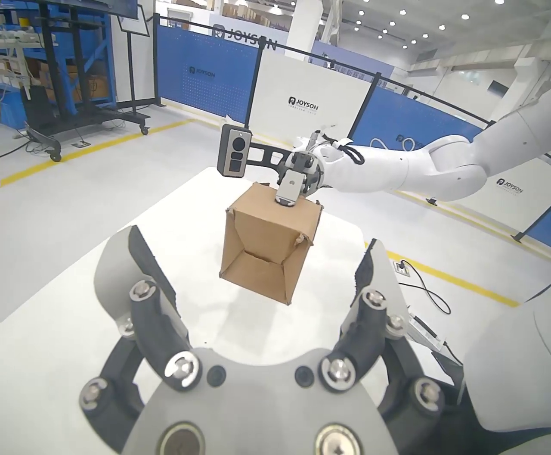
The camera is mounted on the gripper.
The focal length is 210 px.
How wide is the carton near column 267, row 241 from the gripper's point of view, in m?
0.074 m

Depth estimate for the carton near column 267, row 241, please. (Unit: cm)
18.0 cm

